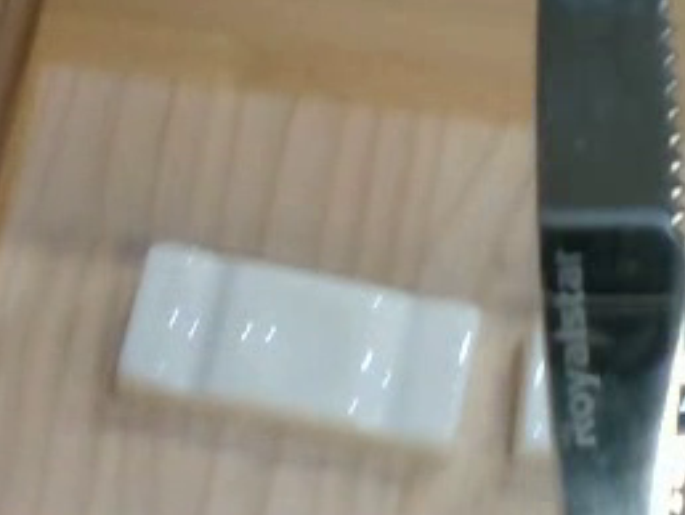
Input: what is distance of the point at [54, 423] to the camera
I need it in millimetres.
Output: Around 483mm.
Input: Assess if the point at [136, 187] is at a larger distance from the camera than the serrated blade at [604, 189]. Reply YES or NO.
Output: YES.
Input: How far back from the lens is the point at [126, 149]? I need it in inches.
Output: Around 20.7in.
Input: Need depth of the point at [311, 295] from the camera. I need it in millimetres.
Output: Around 485mm.
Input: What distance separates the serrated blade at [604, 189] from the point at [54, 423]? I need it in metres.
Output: Around 0.343m.
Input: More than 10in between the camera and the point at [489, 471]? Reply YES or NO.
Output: YES.
